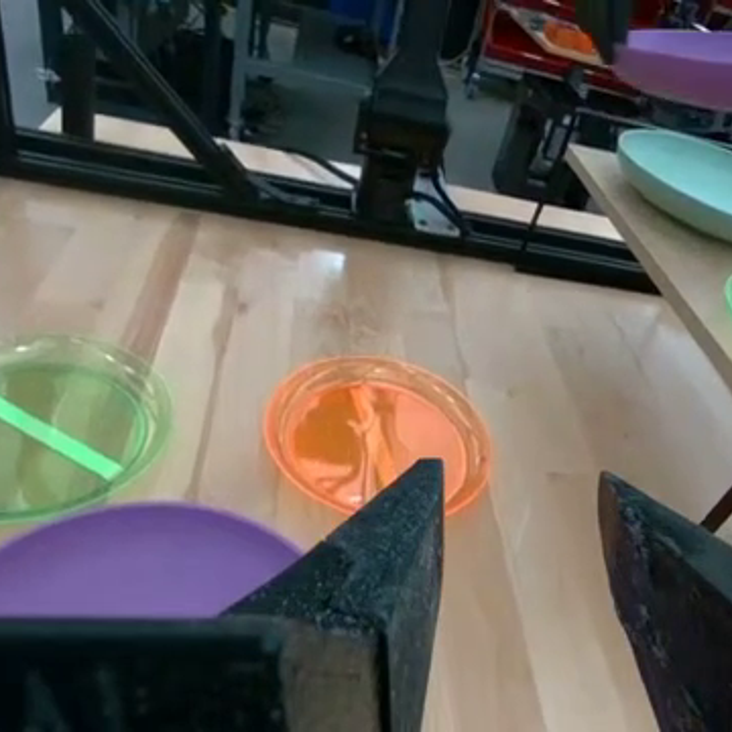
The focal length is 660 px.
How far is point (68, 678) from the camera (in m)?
0.037
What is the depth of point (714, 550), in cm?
7.3
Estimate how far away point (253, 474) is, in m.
0.401
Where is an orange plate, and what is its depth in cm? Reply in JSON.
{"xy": [367, 413], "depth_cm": 46.8}
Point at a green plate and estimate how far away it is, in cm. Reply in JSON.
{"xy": [13, 430], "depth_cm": 37.9}
